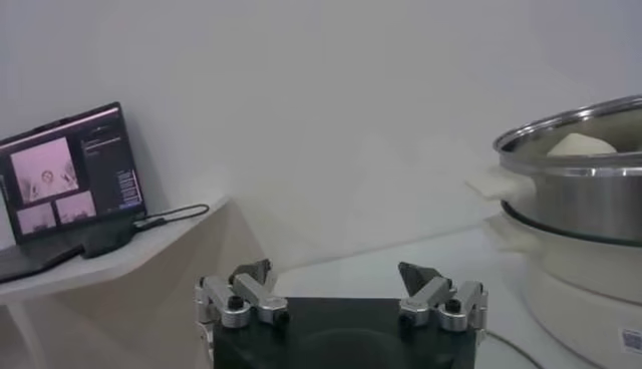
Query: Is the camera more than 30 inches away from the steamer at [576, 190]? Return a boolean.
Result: false
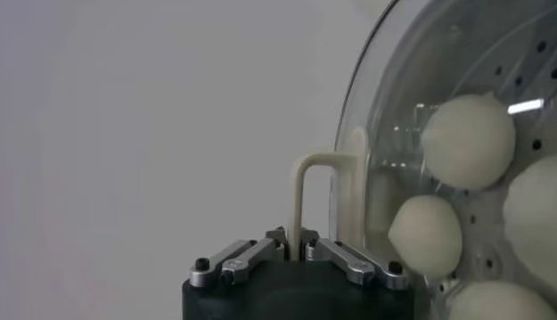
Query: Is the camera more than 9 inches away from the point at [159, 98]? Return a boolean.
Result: true
